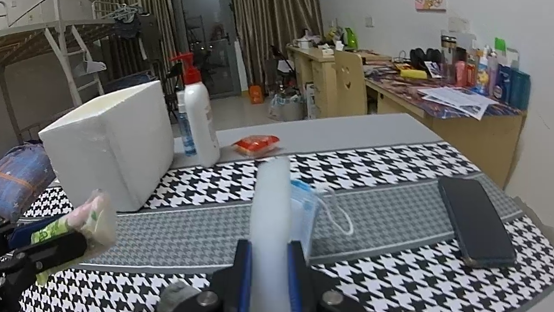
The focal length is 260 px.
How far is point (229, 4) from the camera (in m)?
3.195
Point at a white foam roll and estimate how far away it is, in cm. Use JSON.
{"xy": [270, 232], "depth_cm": 12.1}
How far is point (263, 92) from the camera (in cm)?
361.0
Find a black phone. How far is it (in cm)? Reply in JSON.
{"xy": [475, 223], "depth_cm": 23.7}
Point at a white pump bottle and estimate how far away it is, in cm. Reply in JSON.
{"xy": [199, 119], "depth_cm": 41.1}
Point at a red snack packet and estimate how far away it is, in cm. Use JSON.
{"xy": [257, 145], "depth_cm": 45.2}
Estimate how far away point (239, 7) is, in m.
3.099
